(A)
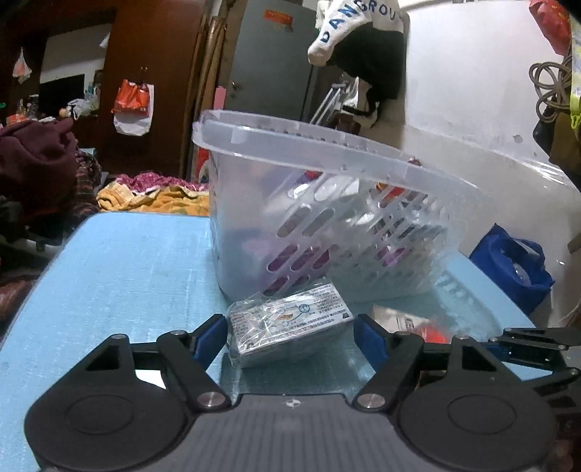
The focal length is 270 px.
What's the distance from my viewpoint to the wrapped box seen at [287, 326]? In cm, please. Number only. 13.1
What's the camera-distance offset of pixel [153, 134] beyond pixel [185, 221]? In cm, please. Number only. 153.2
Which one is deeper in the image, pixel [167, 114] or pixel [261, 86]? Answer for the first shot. pixel [261, 86]
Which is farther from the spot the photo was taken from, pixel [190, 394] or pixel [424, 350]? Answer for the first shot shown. pixel [424, 350]
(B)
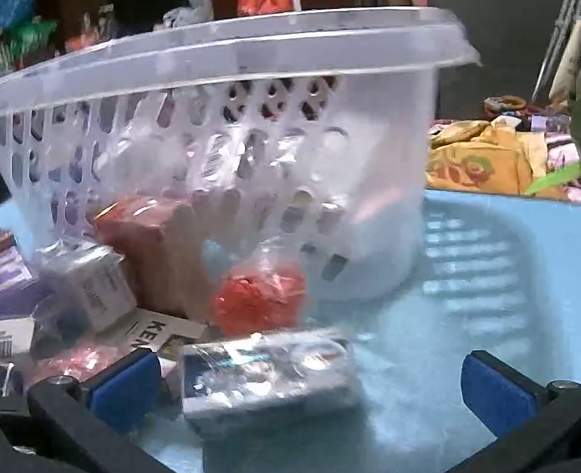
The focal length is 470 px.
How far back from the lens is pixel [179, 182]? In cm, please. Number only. 21.5
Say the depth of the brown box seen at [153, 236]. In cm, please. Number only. 19.9
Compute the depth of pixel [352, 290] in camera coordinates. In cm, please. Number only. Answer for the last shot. 23.1
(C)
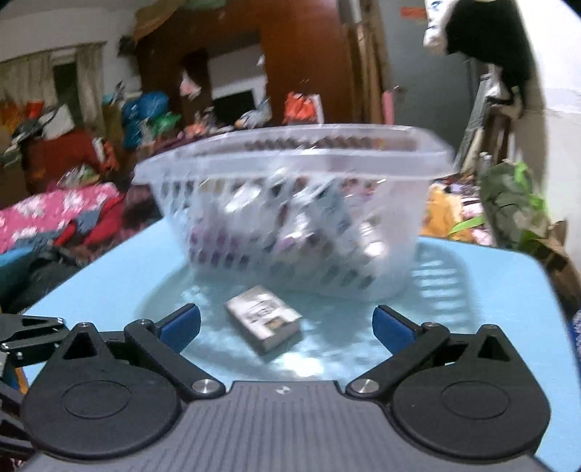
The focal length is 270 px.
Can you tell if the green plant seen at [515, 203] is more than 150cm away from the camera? No
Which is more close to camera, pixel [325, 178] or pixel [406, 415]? pixel [406, 415]
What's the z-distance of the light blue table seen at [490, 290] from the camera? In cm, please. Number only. 20.3
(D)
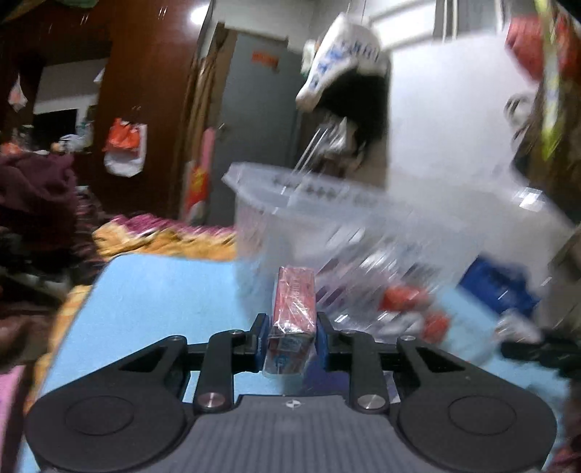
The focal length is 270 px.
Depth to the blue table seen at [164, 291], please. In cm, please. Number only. 26.0
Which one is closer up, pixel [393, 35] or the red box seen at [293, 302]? red box seen at [293, 302]
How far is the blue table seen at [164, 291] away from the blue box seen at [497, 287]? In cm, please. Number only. 83.8
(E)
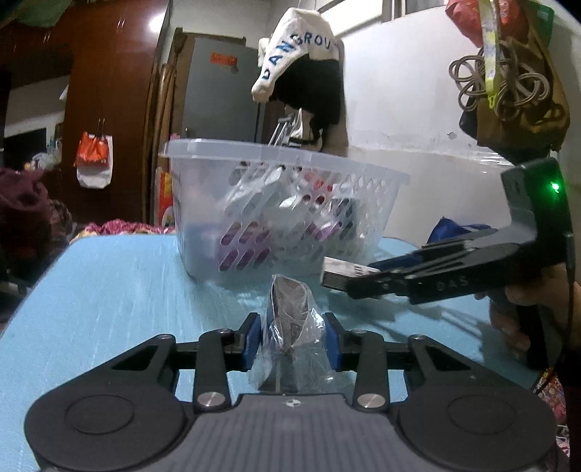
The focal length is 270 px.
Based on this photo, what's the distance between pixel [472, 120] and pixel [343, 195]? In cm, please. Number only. 51.0
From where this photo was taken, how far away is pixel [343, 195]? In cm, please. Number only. 27.1
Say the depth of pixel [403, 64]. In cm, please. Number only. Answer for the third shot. 187.3
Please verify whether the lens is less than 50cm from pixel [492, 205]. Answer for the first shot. No
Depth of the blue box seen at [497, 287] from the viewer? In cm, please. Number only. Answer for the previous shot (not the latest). 63.1
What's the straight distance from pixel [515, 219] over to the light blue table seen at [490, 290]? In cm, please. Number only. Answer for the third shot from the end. 73.0
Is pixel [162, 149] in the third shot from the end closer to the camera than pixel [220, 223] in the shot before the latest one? Yes
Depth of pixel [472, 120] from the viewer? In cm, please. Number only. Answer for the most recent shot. 47.9
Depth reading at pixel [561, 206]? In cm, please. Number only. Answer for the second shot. 28.8
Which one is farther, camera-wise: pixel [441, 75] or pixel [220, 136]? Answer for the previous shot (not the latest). pixel [220, 136]
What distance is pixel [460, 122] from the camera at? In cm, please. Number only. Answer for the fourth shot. 79.3
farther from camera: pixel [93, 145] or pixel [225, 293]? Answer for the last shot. pixel [93, 145]
